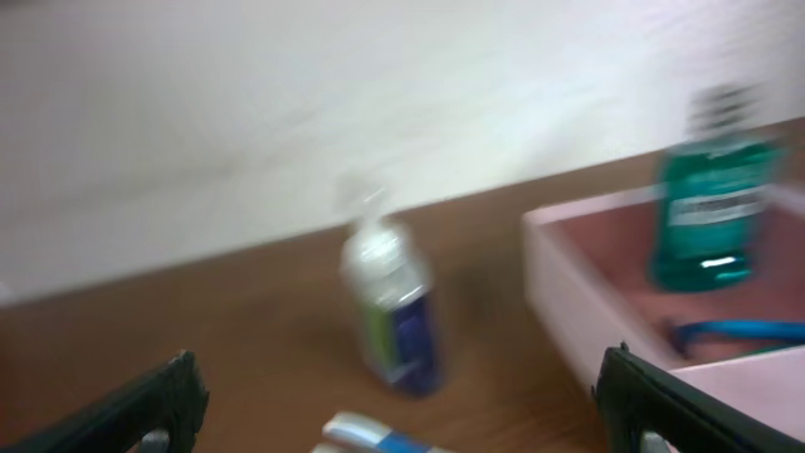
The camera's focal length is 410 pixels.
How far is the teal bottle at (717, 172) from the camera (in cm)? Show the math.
Real size ≈ 17.3 cm
Opposite edges: (689, 291), (737, 89)
Size in pixels = √((737 − 689)² + (291 − 89)²) = 208 px
Distance from the camera = focal length × real size ÷ size in pixels = 410 × 17.3 ÷ 208 = 34.1 cm
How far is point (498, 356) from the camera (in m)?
0.346
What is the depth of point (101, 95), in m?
0.518
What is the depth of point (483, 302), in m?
0.414
